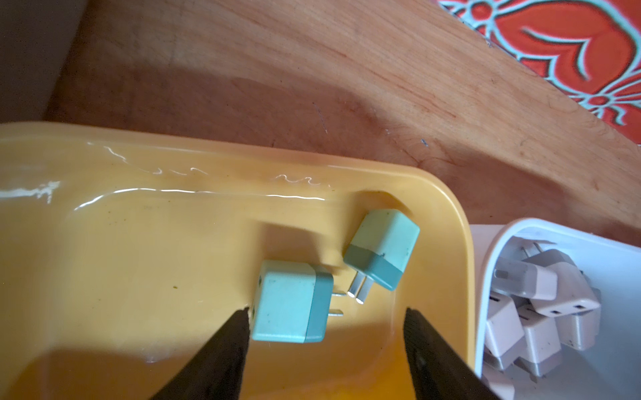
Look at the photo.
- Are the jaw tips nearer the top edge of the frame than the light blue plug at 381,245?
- no
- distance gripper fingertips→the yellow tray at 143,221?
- 0.121 meters
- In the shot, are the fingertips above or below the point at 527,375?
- above
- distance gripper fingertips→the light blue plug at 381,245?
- 0.064 meters
